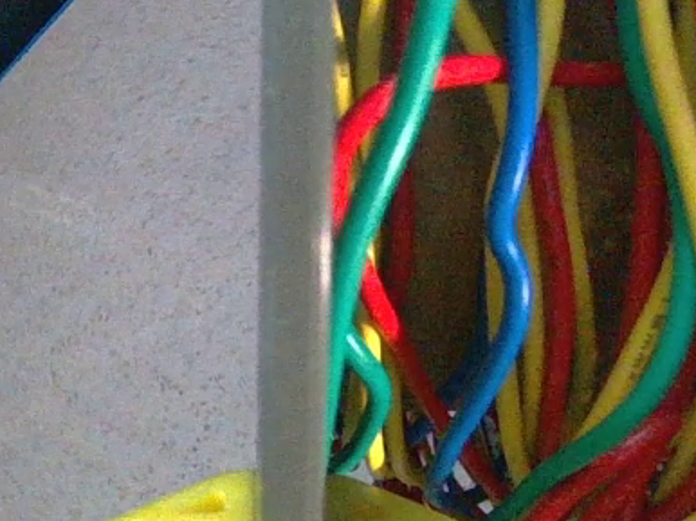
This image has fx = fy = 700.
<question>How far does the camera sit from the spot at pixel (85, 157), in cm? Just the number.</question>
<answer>44.7</answer>
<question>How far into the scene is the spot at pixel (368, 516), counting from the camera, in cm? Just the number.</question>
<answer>7.8</answer>
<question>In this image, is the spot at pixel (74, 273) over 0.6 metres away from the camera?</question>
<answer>No.</answer>
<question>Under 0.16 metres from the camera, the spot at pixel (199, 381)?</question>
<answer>No.</answer>
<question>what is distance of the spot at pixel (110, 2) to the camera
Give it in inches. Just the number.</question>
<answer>18.7</answer>
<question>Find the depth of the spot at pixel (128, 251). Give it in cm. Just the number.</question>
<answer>39.5</answer>
